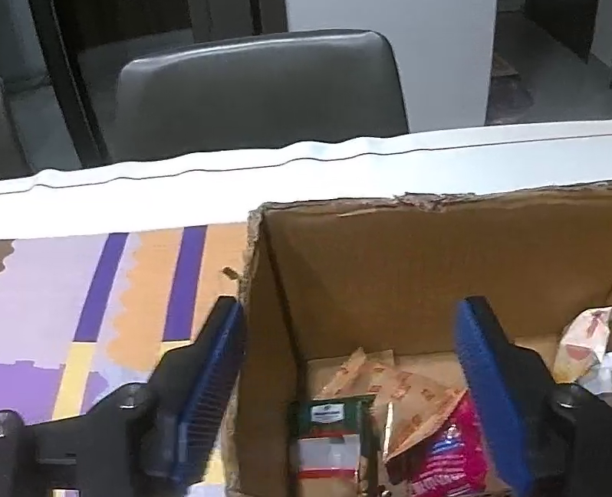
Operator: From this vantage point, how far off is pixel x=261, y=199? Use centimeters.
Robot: 49.2 centimeters.
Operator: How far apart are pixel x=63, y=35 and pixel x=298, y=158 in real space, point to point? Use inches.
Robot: 46.2 inches.
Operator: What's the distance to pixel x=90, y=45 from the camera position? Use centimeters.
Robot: 296.5 centimeters.
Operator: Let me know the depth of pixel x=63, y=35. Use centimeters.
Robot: 123.7 centimeters.
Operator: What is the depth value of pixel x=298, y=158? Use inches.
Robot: 21.1 inches.
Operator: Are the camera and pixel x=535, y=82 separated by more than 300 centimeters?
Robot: No.
